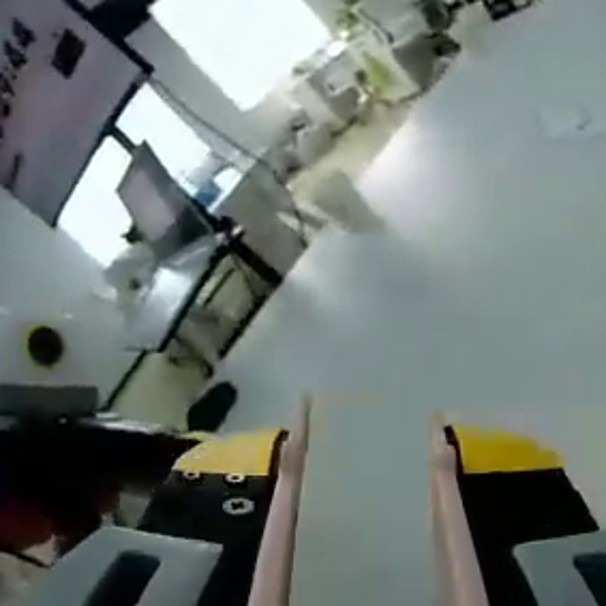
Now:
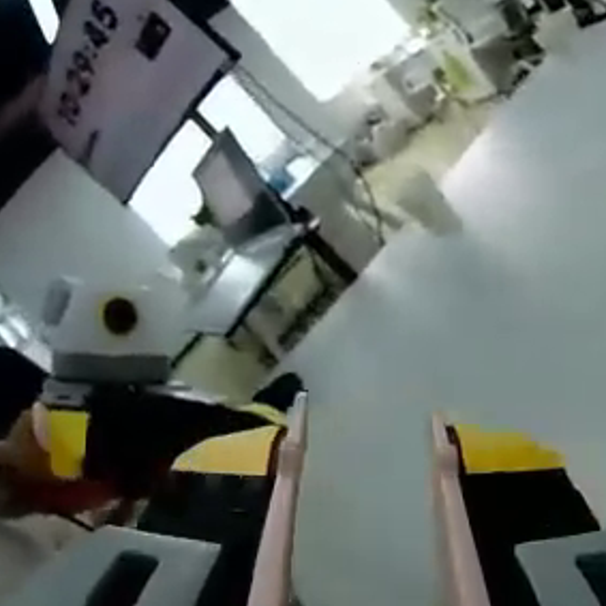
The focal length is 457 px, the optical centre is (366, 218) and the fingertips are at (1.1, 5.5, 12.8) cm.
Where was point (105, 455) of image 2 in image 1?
[33, 490]
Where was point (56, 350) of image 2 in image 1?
out of view
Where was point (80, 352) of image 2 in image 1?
[8, 383]
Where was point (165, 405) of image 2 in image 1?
[98, 436]
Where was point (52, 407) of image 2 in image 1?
out of view
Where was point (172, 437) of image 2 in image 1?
[112, 468]
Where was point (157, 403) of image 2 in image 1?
[89, 434]
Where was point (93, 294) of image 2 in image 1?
[18, 323]
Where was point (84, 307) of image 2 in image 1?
[9, 337]
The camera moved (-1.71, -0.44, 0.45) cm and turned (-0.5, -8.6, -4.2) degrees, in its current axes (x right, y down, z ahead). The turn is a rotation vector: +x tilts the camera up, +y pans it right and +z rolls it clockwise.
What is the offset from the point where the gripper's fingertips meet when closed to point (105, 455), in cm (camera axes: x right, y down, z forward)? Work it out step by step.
In image 1: (33, 490)
Lens distortion: too large to triangulate
Depth ≈ 21.0 cm
Right of the camera ≈ -15.3 cm
Down from the camera ≈ 13.9 cm
From the fingertips = (right, down, depth) - fingertips = (-15.3, 13.9, 21.0) - (1.1, 5.5, 12.8) = (-16.4, 8.4, 8.2) cm
Is that point where the fingertips would close? no
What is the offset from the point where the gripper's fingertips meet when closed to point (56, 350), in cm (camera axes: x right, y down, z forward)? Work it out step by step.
In image 1: out of view, so can't triangulate
Depth ≈ 21.8 cm
Right of the camera ≈ -18.4 cm
Down from the camera ≈ 7.8 cm
From the fingertips = (right, down, depth) - fingertips = (-18.4, 7.8, 21.8) - (1.1, 5.5, 12.8) = (-19.5, 2.3, 9.0) cm
Is that point where the fingertips would close? no
